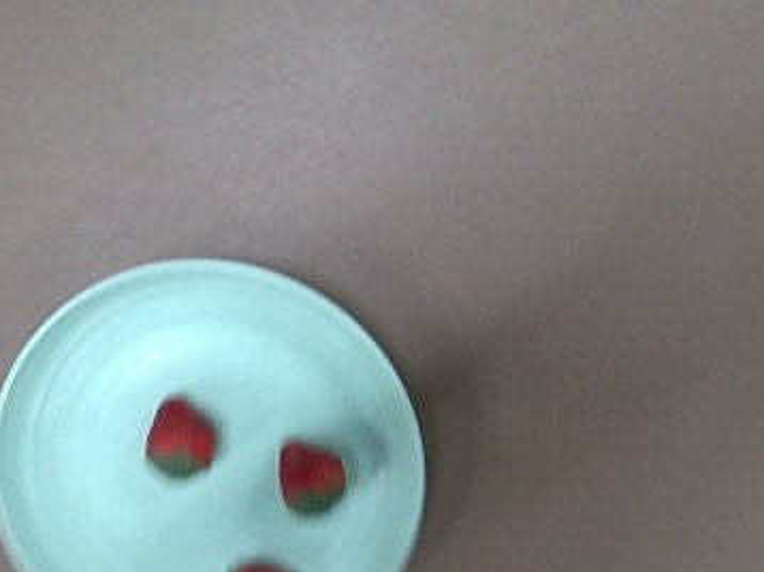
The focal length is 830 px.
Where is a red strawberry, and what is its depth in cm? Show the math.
Location: (180, 447)
Edges: (170, 475), (195, 409)
Size in the image = √((195 − 170)² + (475 − 409)²) = 71 px
Actual size ≈ 3.1 cm
Depth = focal length × actual size ÷ size in the image = 830 × 3.1 ÷ 71 = 36.2 cm
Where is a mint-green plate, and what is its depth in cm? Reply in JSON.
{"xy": [124, 547], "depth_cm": 39.9}
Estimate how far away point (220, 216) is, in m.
0.367
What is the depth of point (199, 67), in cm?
35.2
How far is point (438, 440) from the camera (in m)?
0.385
